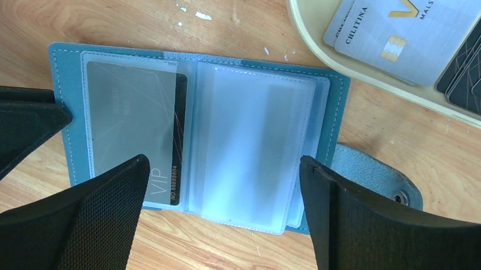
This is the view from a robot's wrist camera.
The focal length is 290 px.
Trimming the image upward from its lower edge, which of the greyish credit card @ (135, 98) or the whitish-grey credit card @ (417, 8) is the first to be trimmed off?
the greyish credit card
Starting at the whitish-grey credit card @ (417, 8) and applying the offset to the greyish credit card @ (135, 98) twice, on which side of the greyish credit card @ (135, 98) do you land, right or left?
left
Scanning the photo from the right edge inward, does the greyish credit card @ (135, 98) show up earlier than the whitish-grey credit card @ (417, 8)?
no
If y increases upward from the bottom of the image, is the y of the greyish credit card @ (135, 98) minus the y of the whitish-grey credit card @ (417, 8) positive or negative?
negative
